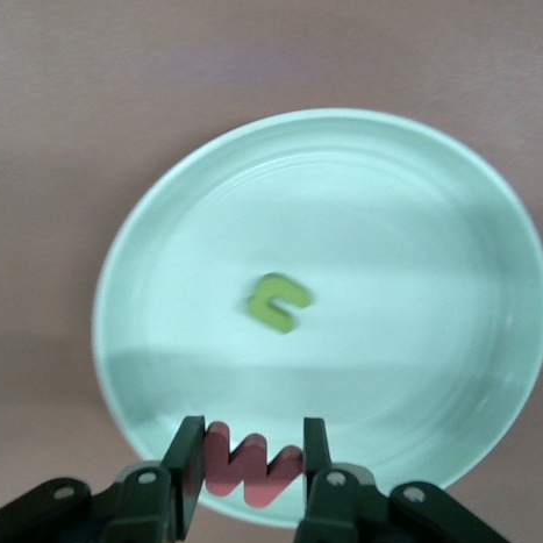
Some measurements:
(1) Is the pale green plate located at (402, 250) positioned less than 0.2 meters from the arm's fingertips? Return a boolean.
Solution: True
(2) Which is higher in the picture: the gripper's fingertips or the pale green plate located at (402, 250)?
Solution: The pale green plate located at (402, 250)
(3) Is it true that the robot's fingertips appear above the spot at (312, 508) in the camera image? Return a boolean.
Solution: True
